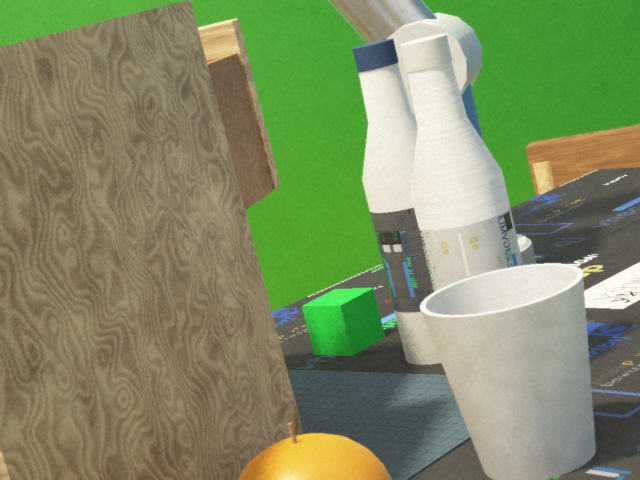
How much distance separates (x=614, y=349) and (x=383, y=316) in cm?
27.7

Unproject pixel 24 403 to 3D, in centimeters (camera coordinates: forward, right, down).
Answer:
(56.9, -12.0, 6.6)

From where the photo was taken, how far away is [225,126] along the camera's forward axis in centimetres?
89.1

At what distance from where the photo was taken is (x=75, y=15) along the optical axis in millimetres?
3971

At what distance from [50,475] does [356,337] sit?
52.8cm

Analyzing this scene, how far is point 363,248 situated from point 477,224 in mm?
3413

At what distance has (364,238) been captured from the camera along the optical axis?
4285mm

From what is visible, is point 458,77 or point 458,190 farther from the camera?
point 458,77

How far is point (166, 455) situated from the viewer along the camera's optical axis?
2.225 feet

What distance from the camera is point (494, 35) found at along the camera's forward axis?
14.187 ft

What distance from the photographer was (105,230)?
2.163 feet

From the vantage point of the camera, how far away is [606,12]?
4418 mm

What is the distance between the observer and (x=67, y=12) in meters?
3.96

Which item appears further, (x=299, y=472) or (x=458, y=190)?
(x=458, y=190)

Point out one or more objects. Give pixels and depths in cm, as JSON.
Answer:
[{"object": "cup", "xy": [519, 367], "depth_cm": 73.3}]

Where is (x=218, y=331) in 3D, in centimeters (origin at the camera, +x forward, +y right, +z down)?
(76.0, -5.5, 5.0)

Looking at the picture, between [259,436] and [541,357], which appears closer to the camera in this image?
[541,357]
